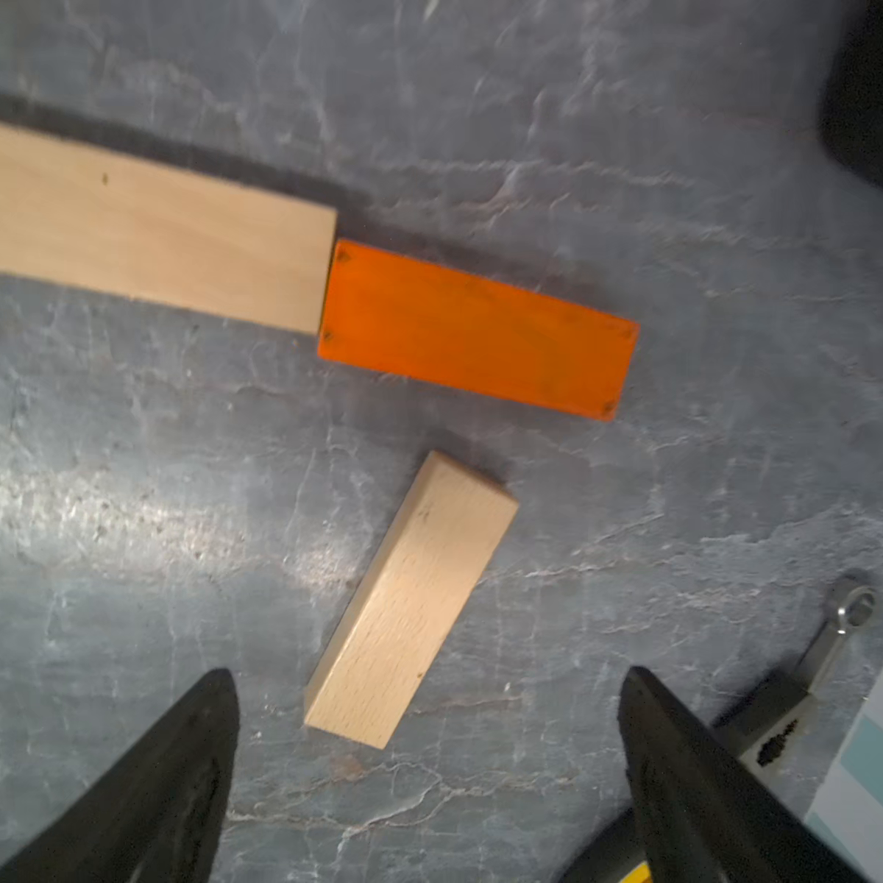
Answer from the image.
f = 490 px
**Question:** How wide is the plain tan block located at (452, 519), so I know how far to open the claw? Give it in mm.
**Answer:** About 32 mm.

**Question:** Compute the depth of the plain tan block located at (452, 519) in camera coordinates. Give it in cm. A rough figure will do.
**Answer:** Close to 15 cm.

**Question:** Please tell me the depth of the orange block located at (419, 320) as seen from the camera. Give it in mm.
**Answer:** Approximately 134 mm.

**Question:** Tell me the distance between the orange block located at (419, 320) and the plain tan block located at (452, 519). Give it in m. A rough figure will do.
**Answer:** It's about 0.06 m.

